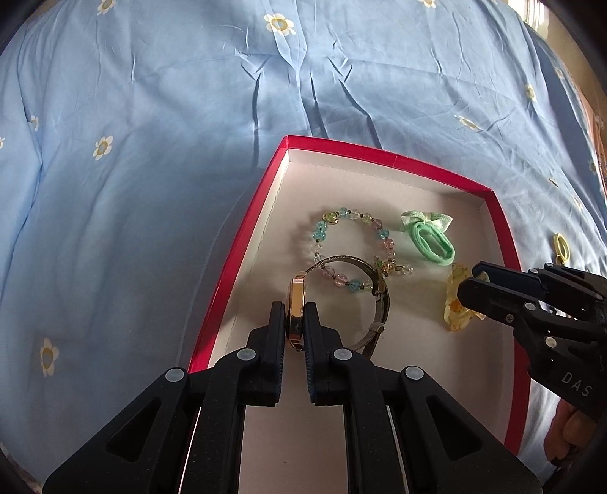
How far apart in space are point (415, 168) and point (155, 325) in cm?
24.1

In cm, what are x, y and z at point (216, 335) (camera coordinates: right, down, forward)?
(-3.9, 4.5, 11.2)

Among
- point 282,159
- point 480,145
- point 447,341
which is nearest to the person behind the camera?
point 447,341

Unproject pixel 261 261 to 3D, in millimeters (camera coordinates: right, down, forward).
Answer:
(-20, 8, 151)

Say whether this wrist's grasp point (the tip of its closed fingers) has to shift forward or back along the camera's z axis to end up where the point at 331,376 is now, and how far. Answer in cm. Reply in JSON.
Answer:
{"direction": "back", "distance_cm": 6.0}

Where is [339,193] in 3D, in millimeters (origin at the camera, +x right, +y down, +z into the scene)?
(38, -45, 181)

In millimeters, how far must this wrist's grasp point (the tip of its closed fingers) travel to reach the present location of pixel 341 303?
31

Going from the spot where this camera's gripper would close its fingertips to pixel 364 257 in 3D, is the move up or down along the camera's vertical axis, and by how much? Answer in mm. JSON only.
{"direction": "up", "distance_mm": 30}

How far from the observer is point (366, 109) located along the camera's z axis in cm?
24.9

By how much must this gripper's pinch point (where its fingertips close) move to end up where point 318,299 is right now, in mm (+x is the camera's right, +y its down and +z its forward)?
(16, -5, 9)

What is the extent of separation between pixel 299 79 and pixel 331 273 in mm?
288

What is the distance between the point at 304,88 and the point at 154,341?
342 millimetres

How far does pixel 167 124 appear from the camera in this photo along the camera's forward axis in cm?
26.3

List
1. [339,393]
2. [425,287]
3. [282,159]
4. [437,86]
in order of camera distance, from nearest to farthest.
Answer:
[339,393] → [425,287] → [282,159] → [437,86]

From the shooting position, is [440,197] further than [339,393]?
Yes

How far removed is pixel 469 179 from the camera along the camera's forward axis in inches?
6.50

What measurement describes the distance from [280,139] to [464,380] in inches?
11.39

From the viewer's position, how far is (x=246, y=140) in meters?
0.251

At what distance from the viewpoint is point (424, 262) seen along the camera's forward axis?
15.1 cm

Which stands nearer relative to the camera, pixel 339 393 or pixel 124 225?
pixel 339 393

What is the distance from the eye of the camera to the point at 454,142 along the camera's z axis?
215mm

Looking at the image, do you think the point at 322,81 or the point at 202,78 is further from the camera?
the point at 322,81

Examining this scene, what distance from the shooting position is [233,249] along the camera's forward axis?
12.5 centimetres

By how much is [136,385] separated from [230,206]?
0.158 metres

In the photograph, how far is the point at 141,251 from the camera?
173 mm

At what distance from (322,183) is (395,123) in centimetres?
14.2

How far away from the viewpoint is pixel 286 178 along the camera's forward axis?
0.619ft
